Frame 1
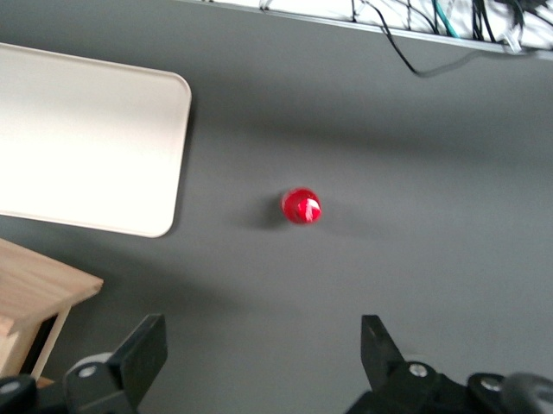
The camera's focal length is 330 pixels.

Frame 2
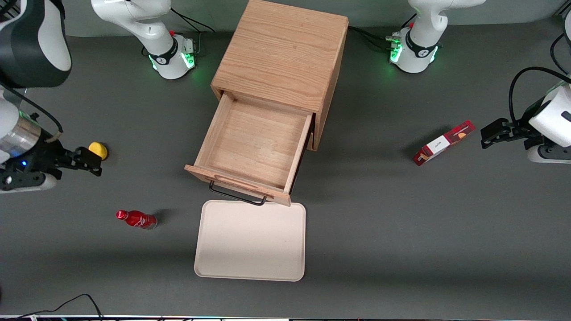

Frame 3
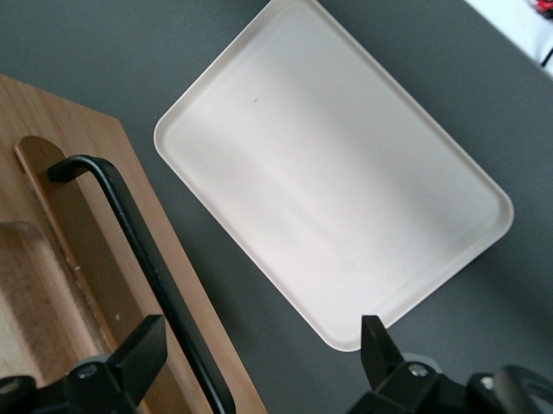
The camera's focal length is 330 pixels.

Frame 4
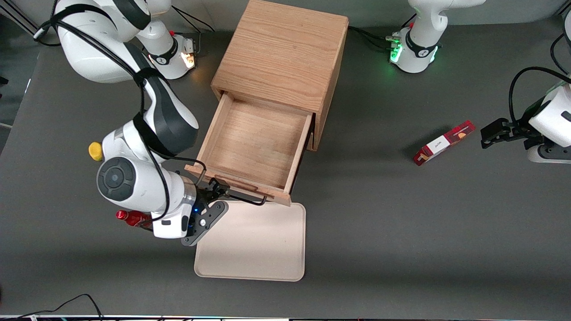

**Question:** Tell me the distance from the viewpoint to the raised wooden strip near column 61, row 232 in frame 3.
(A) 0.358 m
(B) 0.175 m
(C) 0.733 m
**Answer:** B

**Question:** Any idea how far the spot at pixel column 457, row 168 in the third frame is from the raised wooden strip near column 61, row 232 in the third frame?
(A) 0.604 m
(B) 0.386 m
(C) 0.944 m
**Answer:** B

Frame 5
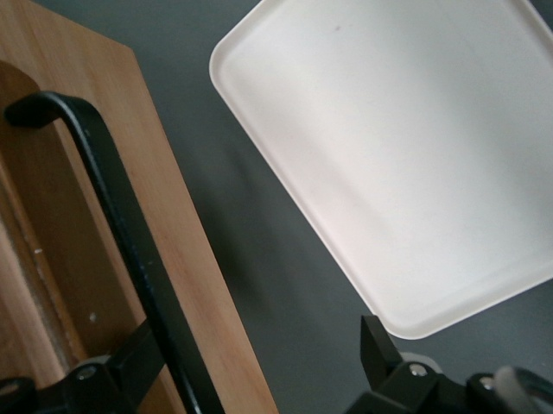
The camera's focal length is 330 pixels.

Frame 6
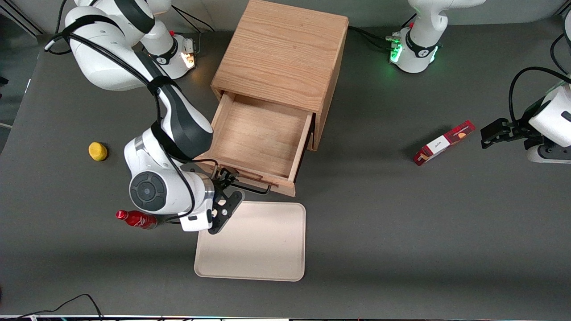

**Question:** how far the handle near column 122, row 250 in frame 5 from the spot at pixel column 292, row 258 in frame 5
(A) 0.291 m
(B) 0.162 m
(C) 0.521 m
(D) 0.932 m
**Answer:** A

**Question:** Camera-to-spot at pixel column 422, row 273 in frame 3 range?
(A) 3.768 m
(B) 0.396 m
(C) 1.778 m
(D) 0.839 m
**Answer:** B

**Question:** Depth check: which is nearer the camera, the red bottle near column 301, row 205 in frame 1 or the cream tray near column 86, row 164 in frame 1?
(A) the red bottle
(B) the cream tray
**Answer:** A

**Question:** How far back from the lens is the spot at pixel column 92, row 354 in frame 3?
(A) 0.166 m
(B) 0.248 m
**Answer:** A

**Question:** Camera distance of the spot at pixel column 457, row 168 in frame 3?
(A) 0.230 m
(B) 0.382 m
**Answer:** B

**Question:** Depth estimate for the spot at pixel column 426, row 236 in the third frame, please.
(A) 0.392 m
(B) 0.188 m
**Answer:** A

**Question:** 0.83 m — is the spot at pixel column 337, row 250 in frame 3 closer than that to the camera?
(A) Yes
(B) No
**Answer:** A

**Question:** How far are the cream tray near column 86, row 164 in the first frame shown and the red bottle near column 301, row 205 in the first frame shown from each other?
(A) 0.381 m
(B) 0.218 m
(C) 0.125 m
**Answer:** A

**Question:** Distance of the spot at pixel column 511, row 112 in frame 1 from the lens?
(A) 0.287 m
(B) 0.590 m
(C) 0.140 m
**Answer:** B

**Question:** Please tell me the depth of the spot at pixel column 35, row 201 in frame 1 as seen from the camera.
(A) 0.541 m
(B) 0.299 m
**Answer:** A

